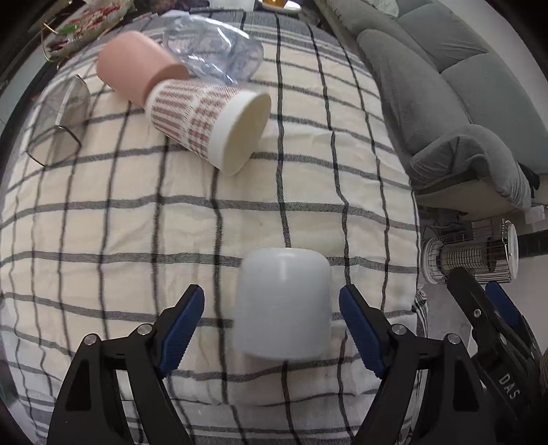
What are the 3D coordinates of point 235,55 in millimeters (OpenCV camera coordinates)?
(-35, -168, 145)

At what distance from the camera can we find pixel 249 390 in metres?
0.15

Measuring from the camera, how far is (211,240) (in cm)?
16.8

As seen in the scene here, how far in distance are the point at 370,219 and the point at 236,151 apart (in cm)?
15.0

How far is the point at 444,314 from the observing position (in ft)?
2.72

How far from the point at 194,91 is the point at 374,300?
0.25m

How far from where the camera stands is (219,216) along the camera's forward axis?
173mm

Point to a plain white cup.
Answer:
(283, 302)

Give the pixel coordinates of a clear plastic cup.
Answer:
[219, 54]

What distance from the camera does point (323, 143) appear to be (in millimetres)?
206

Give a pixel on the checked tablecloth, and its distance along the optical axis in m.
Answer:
(137, 222), 0.155 m

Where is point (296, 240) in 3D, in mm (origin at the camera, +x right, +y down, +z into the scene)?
(22, 7, 184)

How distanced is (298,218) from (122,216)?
161 millimetres

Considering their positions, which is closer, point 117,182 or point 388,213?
point 117,182

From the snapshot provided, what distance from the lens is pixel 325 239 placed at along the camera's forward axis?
190 mm

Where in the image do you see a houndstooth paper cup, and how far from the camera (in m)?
[209, 126], 0.123 m

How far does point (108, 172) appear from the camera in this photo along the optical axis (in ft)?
0.51

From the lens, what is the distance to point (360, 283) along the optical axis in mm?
192

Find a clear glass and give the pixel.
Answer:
(56,125)

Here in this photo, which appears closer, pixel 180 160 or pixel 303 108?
pixel 180 160

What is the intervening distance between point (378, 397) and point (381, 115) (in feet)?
1.06

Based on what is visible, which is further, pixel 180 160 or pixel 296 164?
pixel 296 164

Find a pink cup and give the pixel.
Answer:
(137, 70)
